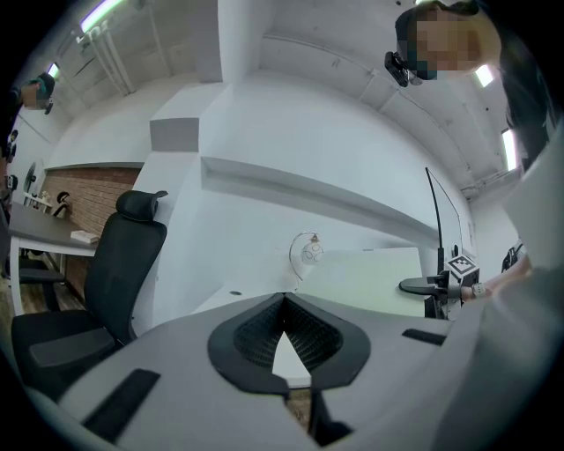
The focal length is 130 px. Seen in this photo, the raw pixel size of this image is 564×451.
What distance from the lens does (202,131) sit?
620mm

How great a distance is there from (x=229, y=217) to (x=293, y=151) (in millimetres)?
575

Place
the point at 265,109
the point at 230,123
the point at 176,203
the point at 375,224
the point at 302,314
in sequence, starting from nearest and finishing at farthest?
1. the point at 302,314
2. the point at 176,203
3. the point at 230,123
4. the point at 265,109
5. the point at 375,224

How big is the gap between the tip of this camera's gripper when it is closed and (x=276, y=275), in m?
0.71

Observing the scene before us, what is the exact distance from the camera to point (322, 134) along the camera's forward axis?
0.87m

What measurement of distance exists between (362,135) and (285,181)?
2.989 ft

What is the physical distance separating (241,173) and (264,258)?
57.3cm

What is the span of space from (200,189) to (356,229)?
45.36 inches

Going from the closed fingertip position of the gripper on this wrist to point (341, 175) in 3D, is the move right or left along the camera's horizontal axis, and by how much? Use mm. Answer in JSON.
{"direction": "right", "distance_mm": 385}

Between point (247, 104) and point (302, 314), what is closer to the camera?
point (302, 314)

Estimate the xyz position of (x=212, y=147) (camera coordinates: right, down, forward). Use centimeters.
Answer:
(-42.4, -47.9, 69.4)

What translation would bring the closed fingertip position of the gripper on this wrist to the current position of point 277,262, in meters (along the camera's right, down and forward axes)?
(-0.037, 0.176, 0.682)

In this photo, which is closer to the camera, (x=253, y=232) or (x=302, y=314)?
(x=302, y=314)

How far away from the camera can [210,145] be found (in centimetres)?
69.4

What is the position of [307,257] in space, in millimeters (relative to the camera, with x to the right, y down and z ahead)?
(134, 166, 665)

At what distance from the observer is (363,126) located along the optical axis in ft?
3.35

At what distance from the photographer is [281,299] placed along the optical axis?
0.10 metres

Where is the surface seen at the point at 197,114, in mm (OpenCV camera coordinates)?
(-479, -631, 550)

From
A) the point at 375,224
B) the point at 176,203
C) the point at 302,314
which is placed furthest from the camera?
the point at 375,224

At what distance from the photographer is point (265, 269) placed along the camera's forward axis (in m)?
0.77

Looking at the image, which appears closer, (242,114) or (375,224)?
(242,114)

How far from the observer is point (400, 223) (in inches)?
41.77

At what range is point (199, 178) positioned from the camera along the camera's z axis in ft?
2.46

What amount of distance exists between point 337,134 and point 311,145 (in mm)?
325

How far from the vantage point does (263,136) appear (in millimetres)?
766

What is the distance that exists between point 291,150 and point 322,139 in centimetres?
28.7

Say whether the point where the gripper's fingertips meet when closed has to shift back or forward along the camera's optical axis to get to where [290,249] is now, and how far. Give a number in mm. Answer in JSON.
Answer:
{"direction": "forward", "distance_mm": 705}
